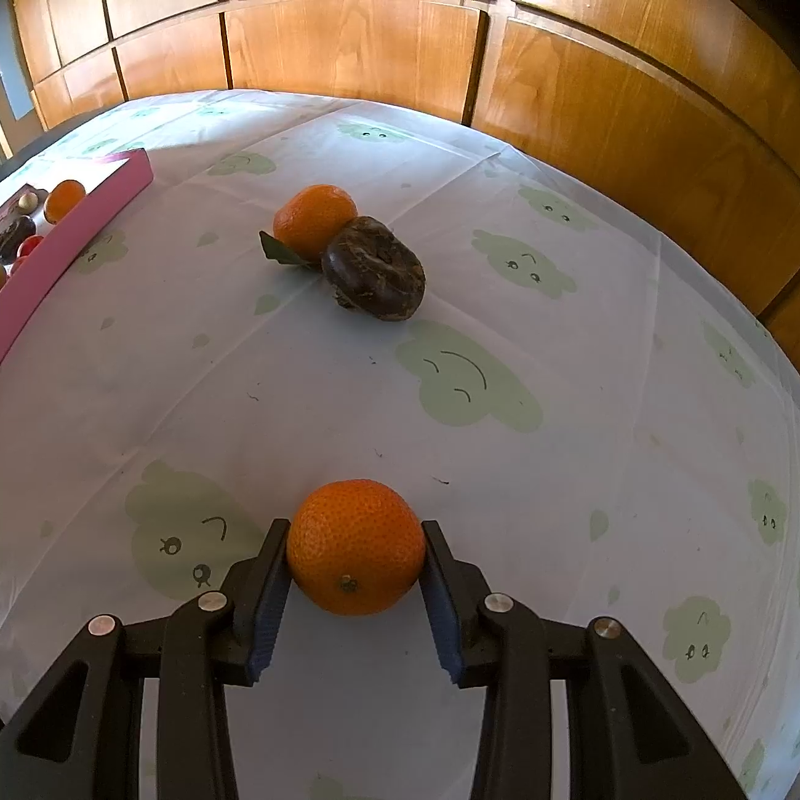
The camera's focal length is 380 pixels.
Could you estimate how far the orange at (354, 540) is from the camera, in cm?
9.2 centimeters
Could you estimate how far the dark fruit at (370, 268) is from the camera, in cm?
13.8 centimeters
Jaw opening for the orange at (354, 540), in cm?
3.7 centimeters
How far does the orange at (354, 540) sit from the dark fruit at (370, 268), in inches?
4.0 inches
